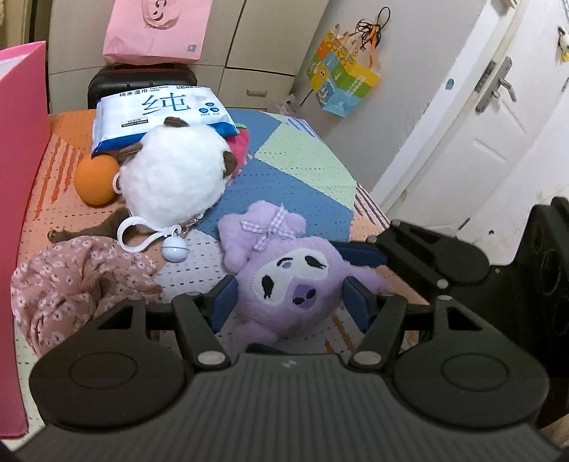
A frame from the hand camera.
Quick one: depth of the spot at (456, 31) in cm? Around 46 centimetres.
Please determine how far apart the white plush located at (174, 177) and the spot at (141, 335) are. Answer in cm. Around 11 centimetres.
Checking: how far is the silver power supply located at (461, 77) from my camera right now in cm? I can't find the silver power supply in this picture.
What's the z-distance of the spot at (214, 237) from the camera in cm? Around 20 centimetres.
